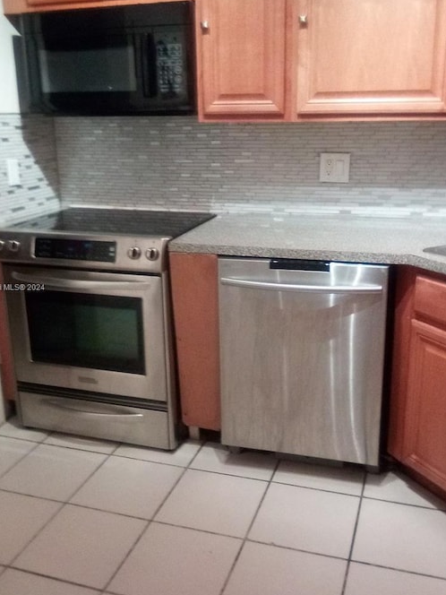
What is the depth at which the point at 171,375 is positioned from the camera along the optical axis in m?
2.23

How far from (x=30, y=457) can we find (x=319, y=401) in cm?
114

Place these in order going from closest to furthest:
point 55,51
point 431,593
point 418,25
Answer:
point 431,593
point 418,25
point 55,51

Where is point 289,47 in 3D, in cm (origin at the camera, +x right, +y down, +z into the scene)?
(23, -86, 203)

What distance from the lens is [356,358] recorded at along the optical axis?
197cm

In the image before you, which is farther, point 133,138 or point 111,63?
point 133,138

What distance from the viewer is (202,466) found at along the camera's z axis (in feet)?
7.27

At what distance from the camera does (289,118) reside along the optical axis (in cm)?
213

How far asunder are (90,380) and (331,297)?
102 cm

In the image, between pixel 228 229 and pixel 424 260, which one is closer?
pixel 424 260

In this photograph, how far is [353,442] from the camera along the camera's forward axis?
206 cm

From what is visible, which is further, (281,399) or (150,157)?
(150,157)

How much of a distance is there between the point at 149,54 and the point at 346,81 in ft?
2.34

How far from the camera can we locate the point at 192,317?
214cm

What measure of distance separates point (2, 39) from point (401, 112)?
1.54 metres

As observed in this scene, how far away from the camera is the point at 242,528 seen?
1.89 m

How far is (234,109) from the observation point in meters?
2.15

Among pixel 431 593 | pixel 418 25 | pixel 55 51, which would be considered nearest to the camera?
pixel 431 593

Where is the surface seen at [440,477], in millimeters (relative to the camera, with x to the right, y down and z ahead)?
(686, 567, 1900)

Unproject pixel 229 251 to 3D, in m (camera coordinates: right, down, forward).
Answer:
(0.02, -0.16, 2.00)

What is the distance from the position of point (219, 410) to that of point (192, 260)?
0.59 m

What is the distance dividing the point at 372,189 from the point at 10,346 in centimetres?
159

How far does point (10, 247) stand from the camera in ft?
7.34
